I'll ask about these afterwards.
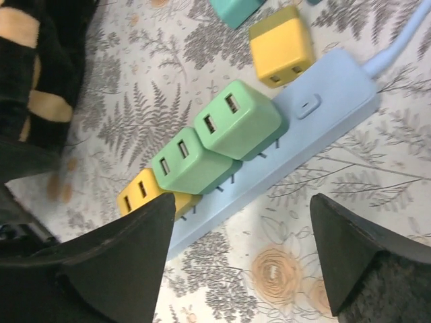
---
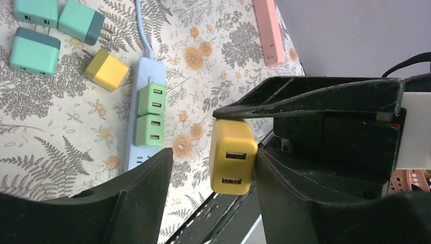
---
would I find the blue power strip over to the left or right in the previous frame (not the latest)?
Right
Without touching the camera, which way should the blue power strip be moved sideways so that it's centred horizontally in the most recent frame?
Right
